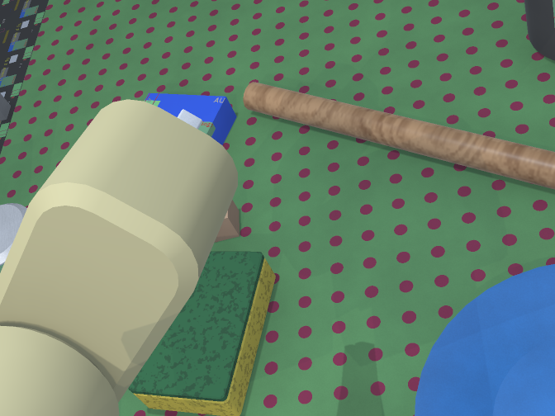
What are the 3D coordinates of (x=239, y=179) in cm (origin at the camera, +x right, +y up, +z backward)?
(-3.1, 2.4, -65.3)

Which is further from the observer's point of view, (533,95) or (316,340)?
(533,95)

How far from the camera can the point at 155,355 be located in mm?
534

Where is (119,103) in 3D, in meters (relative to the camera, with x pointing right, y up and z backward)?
(-0.048, 0.032, -0.239)

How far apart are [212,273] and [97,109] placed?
288 mm

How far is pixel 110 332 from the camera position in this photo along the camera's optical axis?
22.8 cm

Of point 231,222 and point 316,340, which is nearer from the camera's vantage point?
point 316,340

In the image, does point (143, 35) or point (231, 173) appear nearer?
point (231, 173)

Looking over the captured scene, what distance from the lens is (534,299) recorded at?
49.1 centimetres

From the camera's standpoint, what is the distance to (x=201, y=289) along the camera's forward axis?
0.556 meters

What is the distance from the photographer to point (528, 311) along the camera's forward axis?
48.9 cm

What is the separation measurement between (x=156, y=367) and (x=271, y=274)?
0.106 metres

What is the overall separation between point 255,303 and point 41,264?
0.335 metres

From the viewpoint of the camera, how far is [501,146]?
1.819 feet

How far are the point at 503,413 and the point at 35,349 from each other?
322 millimetres

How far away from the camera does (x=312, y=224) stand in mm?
600

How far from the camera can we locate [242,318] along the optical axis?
1.737 ft
